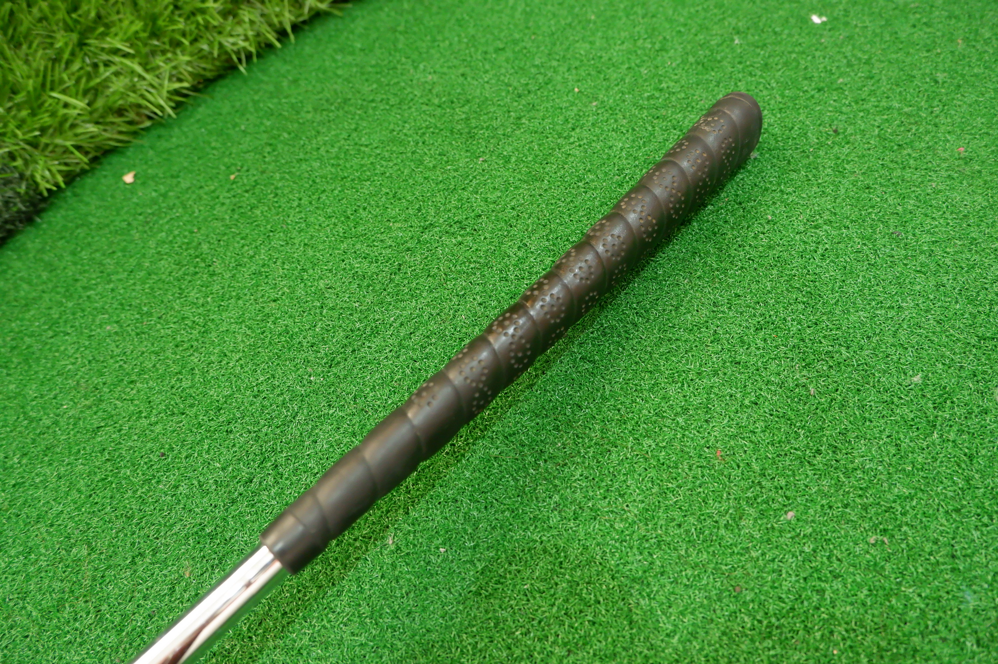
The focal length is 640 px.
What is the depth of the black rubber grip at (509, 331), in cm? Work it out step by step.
Endpoints: (278, 558), (757, 107)
True size ~ 26.3 cm
Size in pixels = sqrt((757 - 278)**2 + (558 - 107)**2) = 658 px
Depth = focal length * true size / size in pixels = 640 * 26.3 / 658 = 25.6 cm
